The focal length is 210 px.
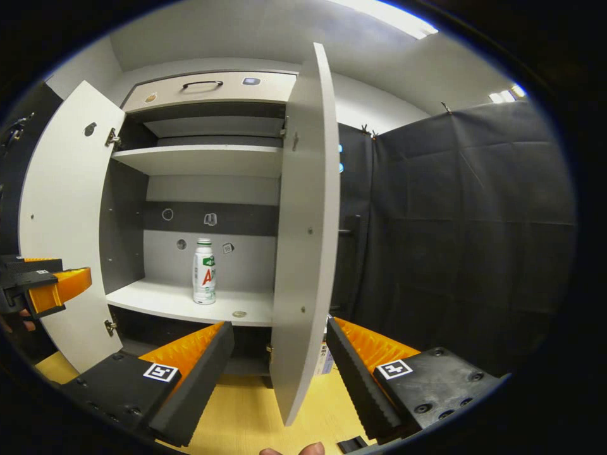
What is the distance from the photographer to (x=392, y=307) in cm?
96.4

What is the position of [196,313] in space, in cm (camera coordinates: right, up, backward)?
(-26.2, -24.7, -41.6)

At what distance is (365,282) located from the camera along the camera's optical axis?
1149 mm

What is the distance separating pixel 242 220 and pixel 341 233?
0.616 m

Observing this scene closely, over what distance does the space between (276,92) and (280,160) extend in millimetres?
228

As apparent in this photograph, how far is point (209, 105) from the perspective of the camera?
16.34 inches

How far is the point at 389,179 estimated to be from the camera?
1.101 metres

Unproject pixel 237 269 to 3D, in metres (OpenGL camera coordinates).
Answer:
(-0.239, -0.175, -0.694)

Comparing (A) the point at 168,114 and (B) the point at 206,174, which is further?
(B) the point at 206,174

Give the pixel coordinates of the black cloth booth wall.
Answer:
(470,227)

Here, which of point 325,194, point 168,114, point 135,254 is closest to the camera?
point 325,194

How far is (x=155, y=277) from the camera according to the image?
59.2 cm

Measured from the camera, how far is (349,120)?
1240 millimetres

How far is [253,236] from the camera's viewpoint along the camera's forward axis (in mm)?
711

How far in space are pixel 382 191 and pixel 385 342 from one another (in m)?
1.170

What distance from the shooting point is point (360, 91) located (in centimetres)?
137.1

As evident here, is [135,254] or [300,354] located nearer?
[300,354]

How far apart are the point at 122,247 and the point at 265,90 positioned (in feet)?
2.213
